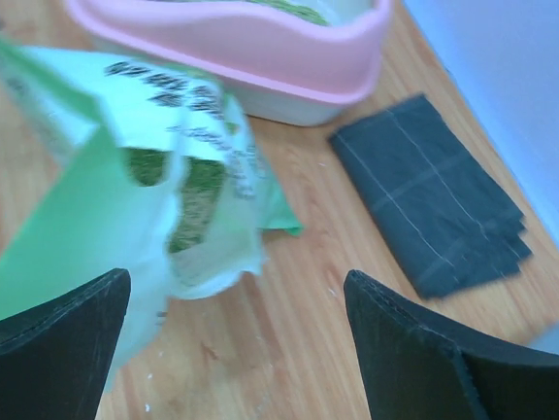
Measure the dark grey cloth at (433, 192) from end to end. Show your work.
True span ~ 25.2 cm
Endpoints: (387, 110), (485, 282)
Span in pixels = sqrt((485 - 387)**2 + (282 - 110)**2) = 198 px
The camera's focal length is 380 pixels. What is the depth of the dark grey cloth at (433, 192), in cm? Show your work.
Depth = focal length * true span / span in pixels = 380 * 25.2 / 198 = 48.4 cm
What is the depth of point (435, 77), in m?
0.60
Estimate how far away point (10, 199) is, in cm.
37.1
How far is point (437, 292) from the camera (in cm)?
42.0
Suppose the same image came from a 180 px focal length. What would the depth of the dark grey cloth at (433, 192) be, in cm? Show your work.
Depth = focal length * true span / span in pixels = 180 * 25.2 / 198 = 22.9 cm
